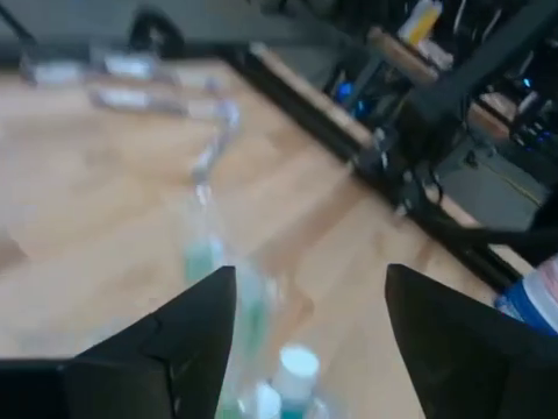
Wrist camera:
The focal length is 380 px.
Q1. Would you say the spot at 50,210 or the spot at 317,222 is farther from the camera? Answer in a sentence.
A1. That would be the spot at 317,222.

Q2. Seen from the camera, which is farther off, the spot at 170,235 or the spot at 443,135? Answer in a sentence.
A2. The spot at 443,135 is the farther one.

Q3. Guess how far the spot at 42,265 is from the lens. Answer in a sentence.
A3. I'd estimate 27.3 centimetres.

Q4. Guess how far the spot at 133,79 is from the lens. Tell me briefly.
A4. 49.6 centimetres from the camera.

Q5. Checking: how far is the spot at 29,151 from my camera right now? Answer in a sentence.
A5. It's 33.8 centimetres away.

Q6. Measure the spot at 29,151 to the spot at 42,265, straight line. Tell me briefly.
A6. Roughly 12.5 centimetres in a straight line.

